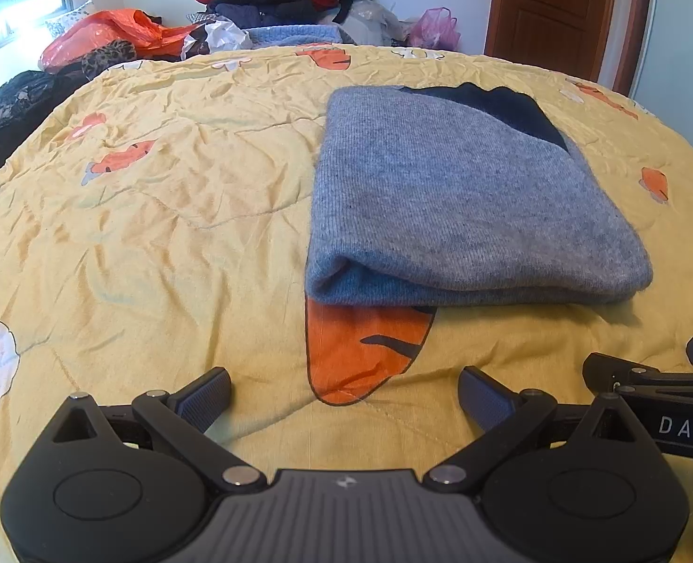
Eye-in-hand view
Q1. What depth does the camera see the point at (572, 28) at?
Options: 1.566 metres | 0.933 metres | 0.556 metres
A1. 1.566 metres

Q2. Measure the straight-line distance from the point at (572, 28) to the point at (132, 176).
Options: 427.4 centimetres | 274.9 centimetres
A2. 274.9 centimetres

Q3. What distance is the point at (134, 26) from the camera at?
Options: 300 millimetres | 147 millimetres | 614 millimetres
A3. 614 millimetres

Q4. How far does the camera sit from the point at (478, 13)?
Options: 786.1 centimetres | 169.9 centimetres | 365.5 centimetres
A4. 169.9 centimetres

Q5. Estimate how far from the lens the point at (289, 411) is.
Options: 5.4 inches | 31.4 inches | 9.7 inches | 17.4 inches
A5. 5.4 inches

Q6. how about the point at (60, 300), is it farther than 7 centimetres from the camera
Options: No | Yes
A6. Yes

